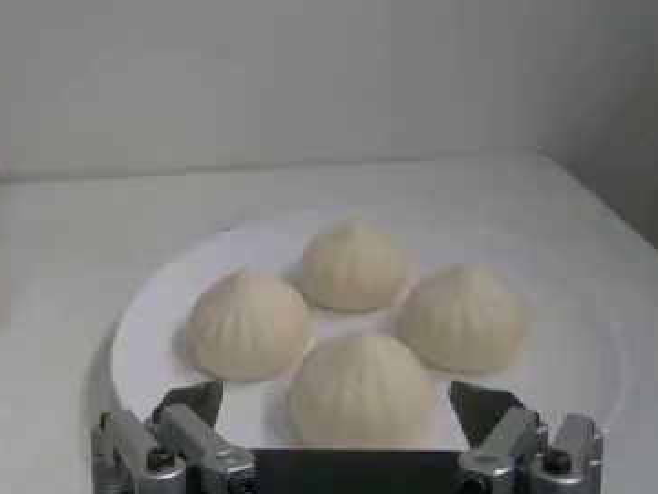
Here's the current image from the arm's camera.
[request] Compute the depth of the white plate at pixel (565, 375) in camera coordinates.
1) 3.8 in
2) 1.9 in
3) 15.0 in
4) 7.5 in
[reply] 3)
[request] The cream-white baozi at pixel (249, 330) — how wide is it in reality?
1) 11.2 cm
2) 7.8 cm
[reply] 2)
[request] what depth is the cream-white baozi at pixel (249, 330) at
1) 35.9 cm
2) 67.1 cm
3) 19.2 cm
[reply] 1)
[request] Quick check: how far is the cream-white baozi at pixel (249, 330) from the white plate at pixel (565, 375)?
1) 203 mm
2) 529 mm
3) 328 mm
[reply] 1)
